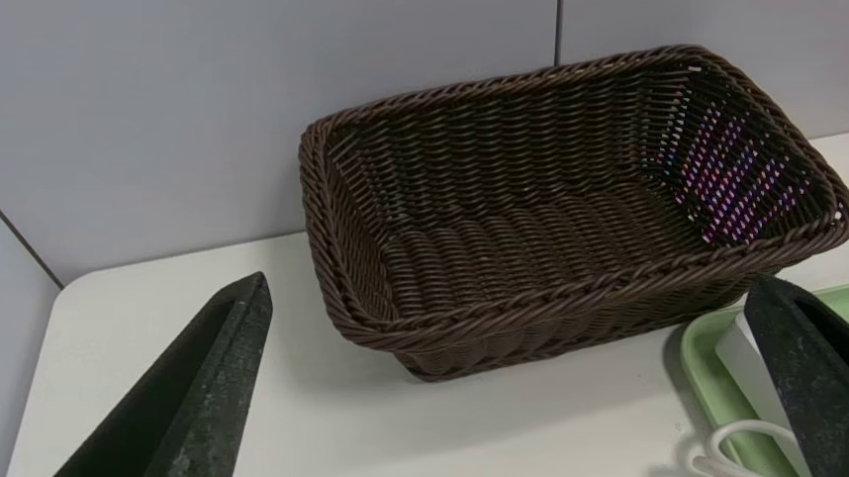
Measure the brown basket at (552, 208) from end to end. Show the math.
Physical size ≈ 29.7 cm
Endpoints: (314, 260), (819, 154)
Apparent size = √((819 - 314)² + (260 - 154)²) = 516 px
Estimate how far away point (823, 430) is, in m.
0.095
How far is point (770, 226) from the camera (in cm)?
39.9
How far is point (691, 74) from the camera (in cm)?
44.7
